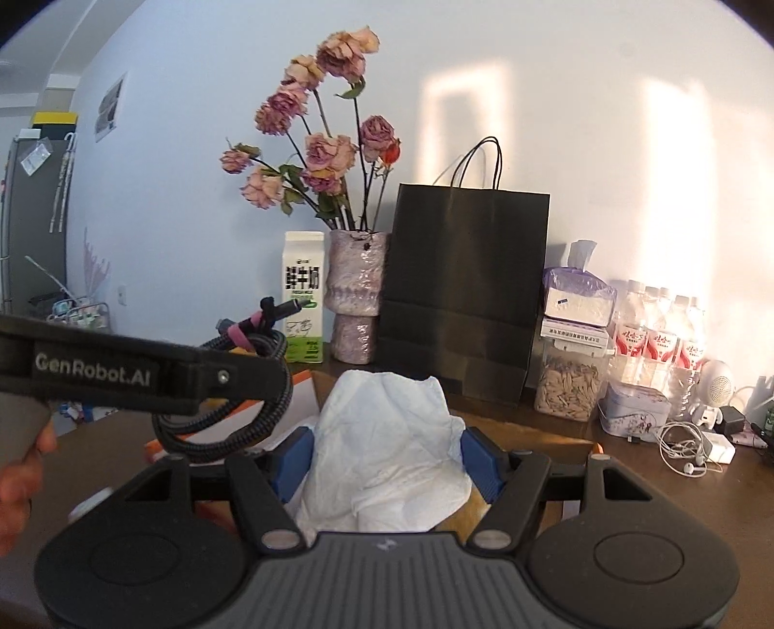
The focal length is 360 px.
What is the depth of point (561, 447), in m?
0.311
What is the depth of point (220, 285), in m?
0.949
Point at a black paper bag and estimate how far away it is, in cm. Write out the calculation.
Location: (460, 304)
Endpoints: (450, 392), (473, 189)
Span in the image = √((473 - 450)² + (392 - 189)²) = 204 px
Real span ≈ 32.9 cm
Distance from the camera = focal length · real span / span in the image = 360 · 32.9 / 204 = 58.1 cm
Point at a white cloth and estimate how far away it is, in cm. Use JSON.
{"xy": [388, 470], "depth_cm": 13.1}
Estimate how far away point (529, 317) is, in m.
0.499
